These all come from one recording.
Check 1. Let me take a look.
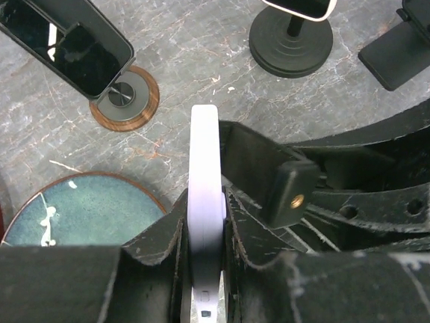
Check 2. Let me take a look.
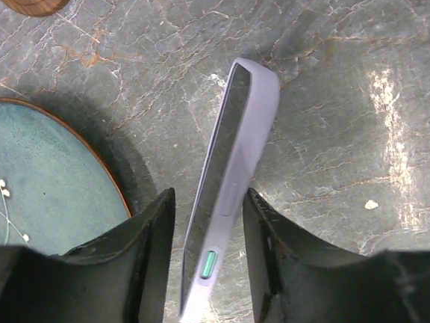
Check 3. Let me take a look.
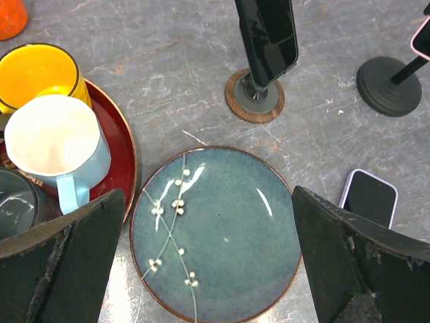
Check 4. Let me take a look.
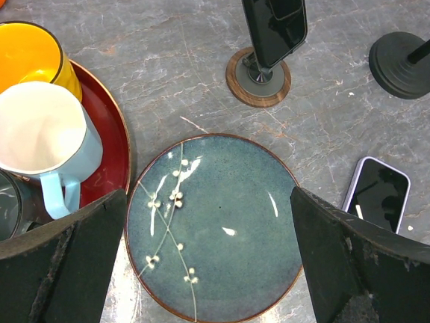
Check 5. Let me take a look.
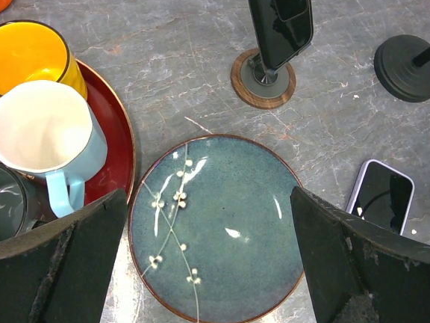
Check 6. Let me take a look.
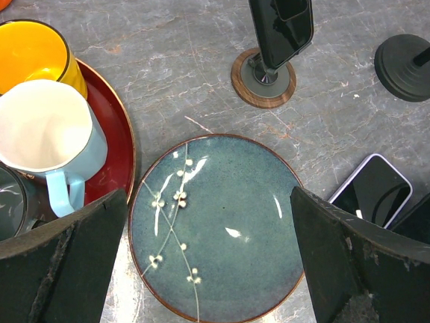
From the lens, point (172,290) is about 31.2 cm away.
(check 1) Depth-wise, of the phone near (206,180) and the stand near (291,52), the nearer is the phone.
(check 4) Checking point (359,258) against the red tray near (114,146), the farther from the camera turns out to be the red tray near (114,146).
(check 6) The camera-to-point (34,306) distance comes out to 7.2 cm.
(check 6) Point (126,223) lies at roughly 33.5 cm from the camera.
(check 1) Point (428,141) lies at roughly 15.4 cm from the camera.
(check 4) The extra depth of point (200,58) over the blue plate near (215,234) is 6.3 cm.
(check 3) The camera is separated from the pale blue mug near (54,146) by 26.5 cm.
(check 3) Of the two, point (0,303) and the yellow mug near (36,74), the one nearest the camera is point (0,303).
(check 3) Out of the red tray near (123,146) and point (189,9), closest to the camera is the red tray near (123,146).
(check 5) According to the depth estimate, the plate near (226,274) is 33.5 cm from the camera.
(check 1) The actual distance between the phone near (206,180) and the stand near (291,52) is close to 32.7 cm.
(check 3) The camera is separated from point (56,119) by 27.2 cm.
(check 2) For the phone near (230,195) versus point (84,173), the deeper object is point (84,173).
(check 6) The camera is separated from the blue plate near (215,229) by 34.7 cm.
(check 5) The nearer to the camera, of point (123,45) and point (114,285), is point (114,285).
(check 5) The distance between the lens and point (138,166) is 36.0 cm.
